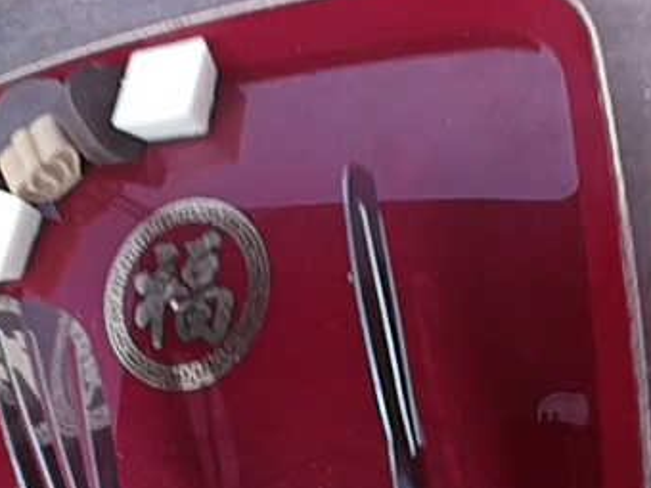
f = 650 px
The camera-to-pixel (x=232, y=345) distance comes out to 6.9 in.
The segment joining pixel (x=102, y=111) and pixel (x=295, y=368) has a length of 3.9 in.
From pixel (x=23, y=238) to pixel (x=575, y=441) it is 6.9 in.
